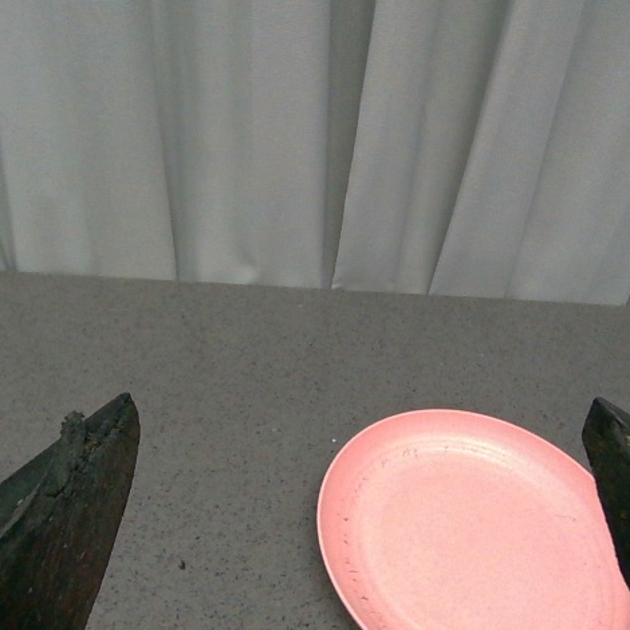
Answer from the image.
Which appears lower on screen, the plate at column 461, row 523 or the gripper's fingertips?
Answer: In the image, the plate at column 461, row 523 appears lower than the gripper's fingertips.
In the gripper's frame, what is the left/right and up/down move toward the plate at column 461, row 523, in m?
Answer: Move 0.107 m right and 0.270 m down.
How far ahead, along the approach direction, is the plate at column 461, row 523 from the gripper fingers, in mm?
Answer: The plate at column 461, row 523 is 192 mm ahead.
